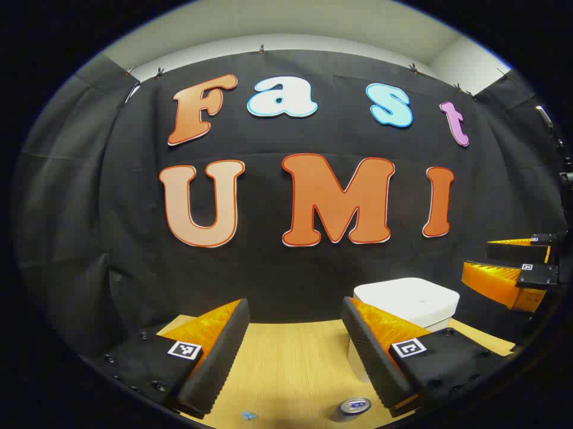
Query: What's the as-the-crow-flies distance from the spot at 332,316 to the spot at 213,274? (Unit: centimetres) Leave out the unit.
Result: 33
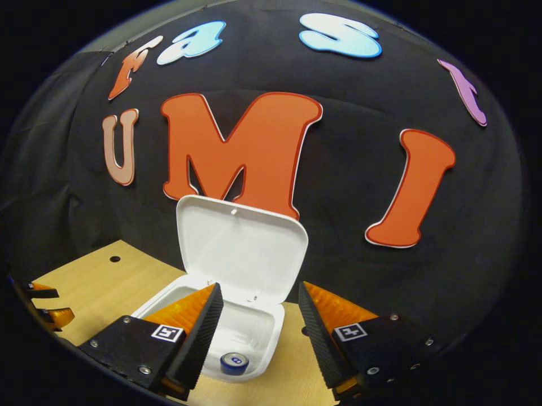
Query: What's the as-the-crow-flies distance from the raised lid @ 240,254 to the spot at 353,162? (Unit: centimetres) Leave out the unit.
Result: 25
